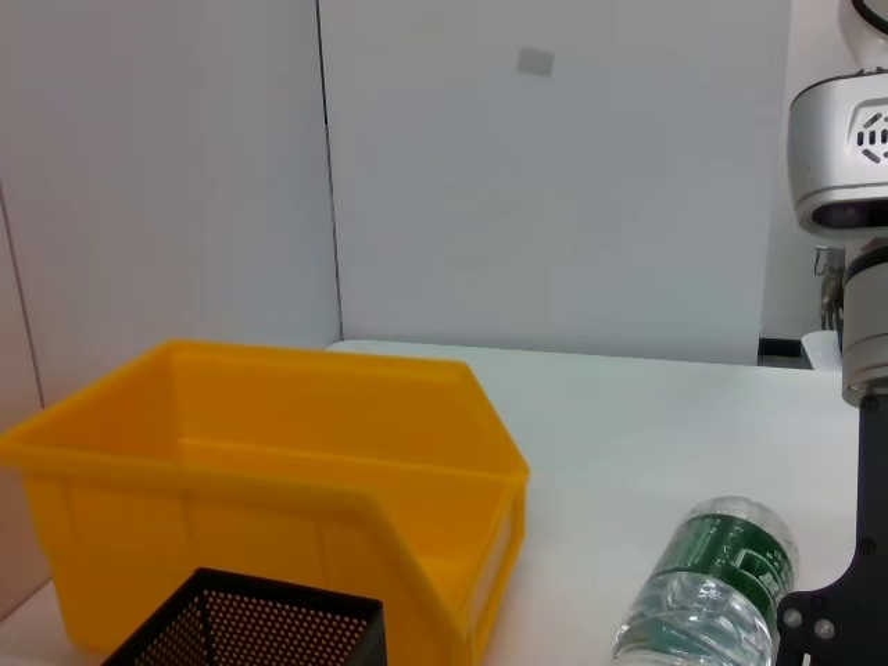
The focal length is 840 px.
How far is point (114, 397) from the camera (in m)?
0.448
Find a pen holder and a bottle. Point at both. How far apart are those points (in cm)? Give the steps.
Pen holder: pixel (251, 632), depth ≈ 29.9 cm
Bottle: pixel (708, 590), depth ≈ 36.4 cm
Gap in the image plane ≈ 18.1 cm
Depth gap = 36.4 − 29.9 = 6.5 cm
Straight-line distance = √(gap in the image plane² + depth gap²) = √(18.1² + 6.5²) = 19.2 cm
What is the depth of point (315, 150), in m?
0.784
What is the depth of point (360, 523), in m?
0.335
